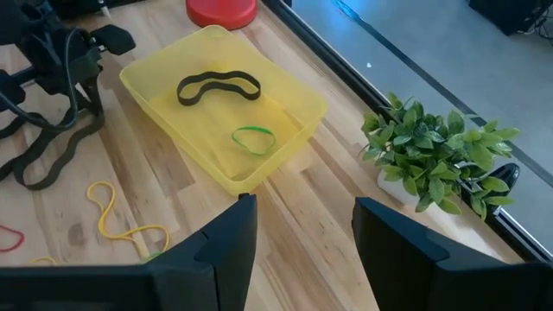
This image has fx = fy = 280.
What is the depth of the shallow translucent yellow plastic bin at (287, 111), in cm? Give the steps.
True size ≈ 25.6 cm
Edges: (167, 46), (289, 157)
Apparent size = √((289 - 167)² + (157 - 46)²) = 165 px
Depth = focal length · true size / apparent size = 280 · 25.6 / 165 = 43.4 cm
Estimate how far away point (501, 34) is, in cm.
223.1
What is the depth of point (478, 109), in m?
1.792
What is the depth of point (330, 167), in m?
0.422
